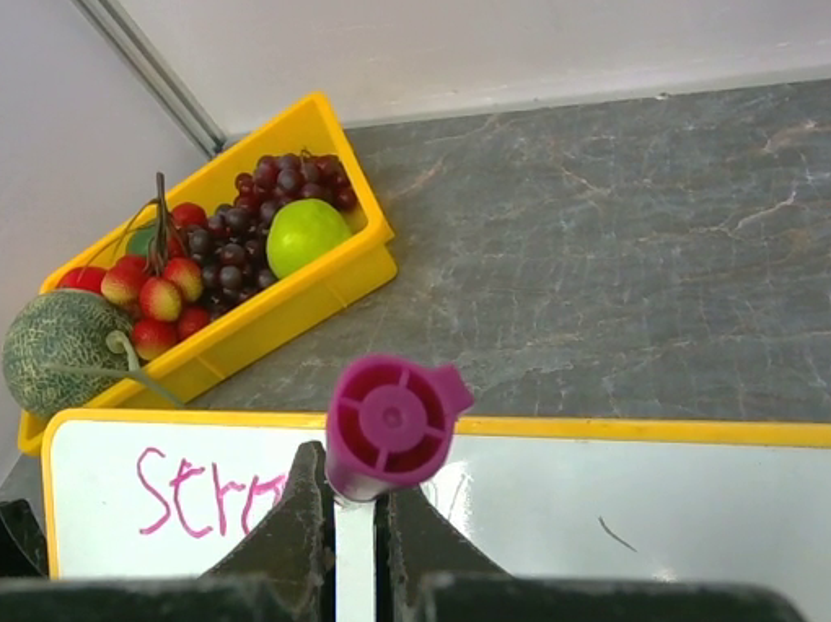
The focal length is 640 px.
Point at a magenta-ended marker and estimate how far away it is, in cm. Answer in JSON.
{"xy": [390, 422], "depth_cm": 7.8}
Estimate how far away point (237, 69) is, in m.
0.725
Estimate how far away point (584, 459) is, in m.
0.187
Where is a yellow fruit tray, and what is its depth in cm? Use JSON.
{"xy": [307, 297], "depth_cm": 50.2}
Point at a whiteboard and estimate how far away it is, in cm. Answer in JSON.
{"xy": [663, 497], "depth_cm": 17.7}
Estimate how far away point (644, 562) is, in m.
0.180
